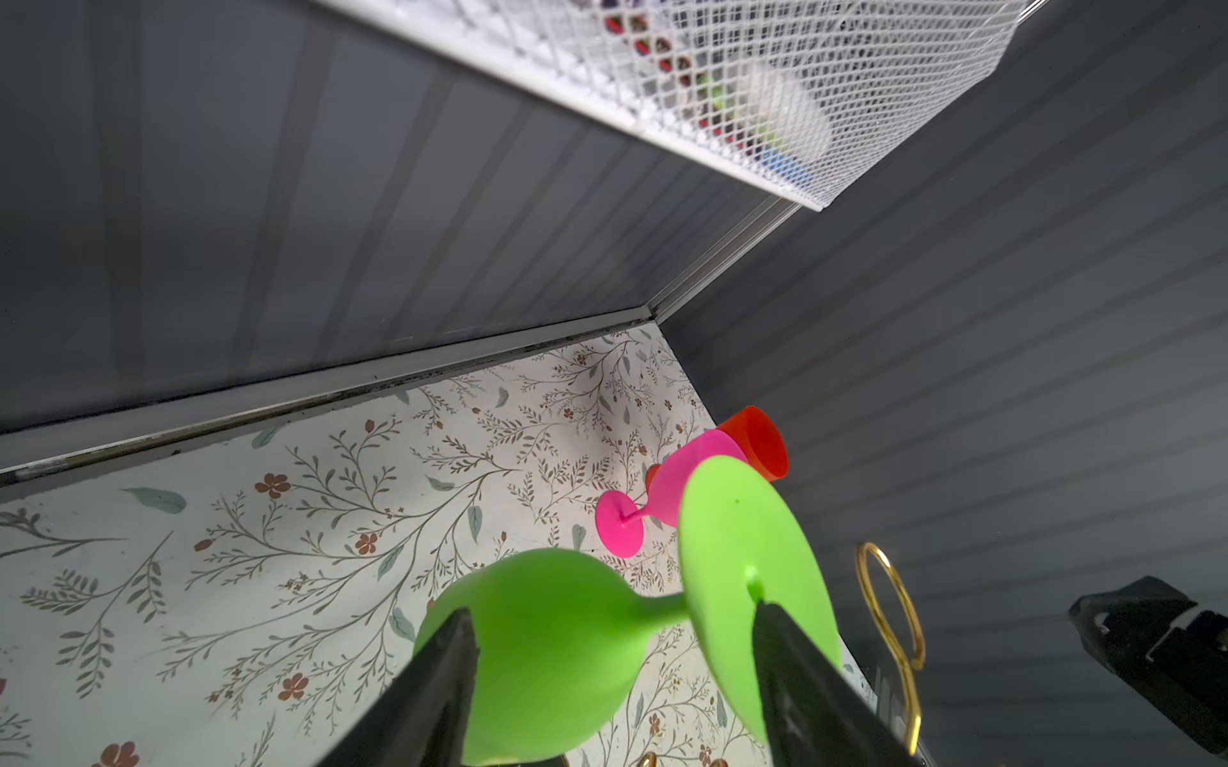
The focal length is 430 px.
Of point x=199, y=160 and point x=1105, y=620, point x=1105, y=620 is higher.
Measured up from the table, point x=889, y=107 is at 402 millimetres.
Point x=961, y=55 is 433 millimetres above the table.
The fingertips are 300 millimetres off the table.
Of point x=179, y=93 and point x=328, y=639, point x=328, y=639 is lower.
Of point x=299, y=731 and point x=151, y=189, point x=151, y=189 is higher.
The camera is 381 millimetres above the table.
